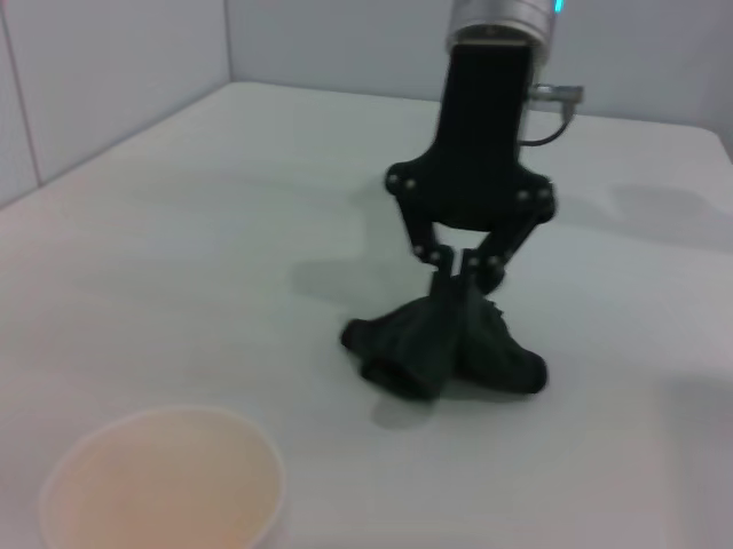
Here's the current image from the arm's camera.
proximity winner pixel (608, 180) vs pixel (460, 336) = pixel (460, 336)
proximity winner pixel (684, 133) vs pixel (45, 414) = pixel (45, 414)
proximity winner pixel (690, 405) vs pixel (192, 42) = pixel (690, 405)
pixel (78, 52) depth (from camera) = 0.61 m
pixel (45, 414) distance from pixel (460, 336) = 0.22 m
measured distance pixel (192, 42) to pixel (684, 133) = 0.56 m
